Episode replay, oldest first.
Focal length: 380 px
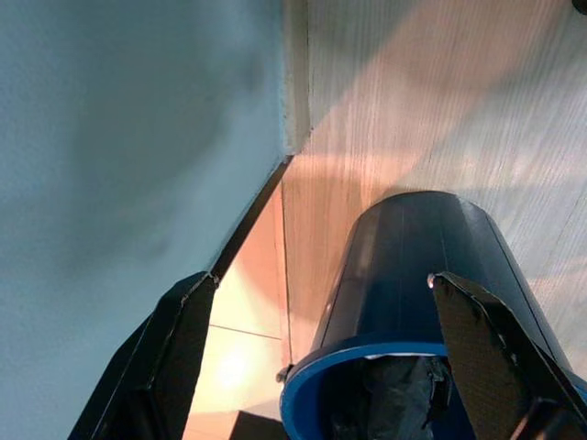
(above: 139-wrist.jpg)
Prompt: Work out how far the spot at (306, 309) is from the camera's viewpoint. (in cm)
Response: approximately 80 cm

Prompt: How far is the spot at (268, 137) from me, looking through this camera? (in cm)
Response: approximately 47 cm

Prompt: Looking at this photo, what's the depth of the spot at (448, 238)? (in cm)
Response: approximately 44 cm

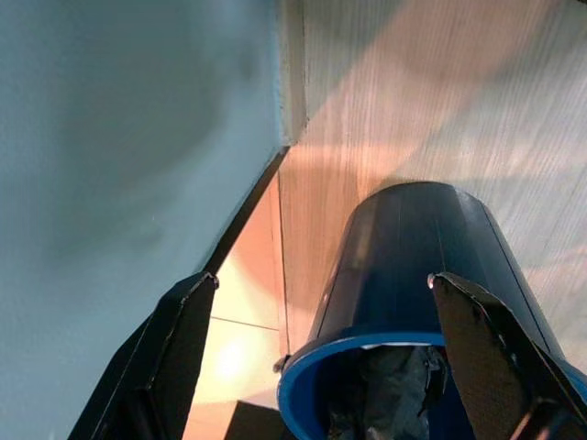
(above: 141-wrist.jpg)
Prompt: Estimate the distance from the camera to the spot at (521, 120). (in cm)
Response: approximately 48 cm

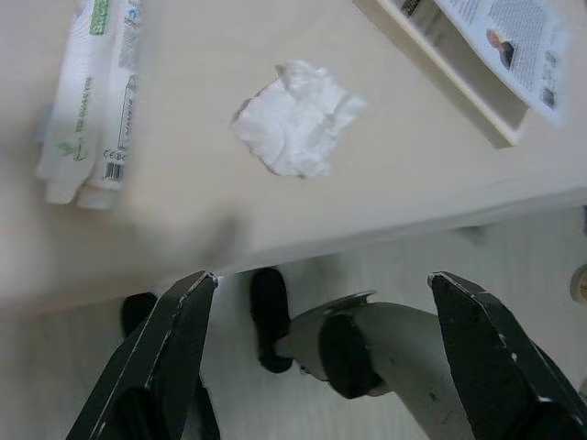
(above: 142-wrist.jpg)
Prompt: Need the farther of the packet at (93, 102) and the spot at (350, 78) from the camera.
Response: the spot at (350, 78)

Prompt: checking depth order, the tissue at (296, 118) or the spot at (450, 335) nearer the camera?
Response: the spot at (450, 335)

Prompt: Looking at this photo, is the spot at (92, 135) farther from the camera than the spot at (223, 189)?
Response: nope

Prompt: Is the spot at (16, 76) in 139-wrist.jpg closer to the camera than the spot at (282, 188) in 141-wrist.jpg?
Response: yep

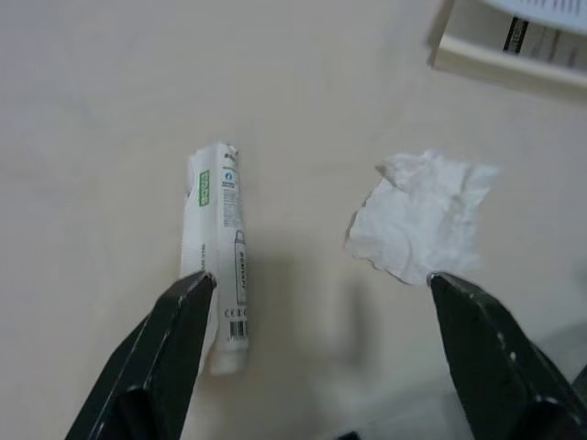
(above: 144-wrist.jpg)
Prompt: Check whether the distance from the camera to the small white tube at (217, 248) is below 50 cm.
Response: yep

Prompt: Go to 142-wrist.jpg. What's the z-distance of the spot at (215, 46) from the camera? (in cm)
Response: approximately 24 cm

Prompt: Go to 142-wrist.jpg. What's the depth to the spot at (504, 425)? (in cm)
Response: approximately 7 cm

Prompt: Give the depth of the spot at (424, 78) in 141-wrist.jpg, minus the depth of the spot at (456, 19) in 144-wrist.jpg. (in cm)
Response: 19 cm

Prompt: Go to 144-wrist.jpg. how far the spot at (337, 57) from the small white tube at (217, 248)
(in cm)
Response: approximately 21 cm

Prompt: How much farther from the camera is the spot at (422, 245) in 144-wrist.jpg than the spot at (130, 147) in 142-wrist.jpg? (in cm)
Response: 5 cm

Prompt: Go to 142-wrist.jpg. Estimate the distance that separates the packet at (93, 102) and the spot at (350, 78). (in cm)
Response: approximately 18 cm

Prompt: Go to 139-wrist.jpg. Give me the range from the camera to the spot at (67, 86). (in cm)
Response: approximately 17 cm

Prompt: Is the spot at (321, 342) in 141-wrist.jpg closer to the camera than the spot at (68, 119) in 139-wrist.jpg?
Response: nope

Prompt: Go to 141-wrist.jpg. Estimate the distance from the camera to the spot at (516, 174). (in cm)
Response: approximately 52 cm

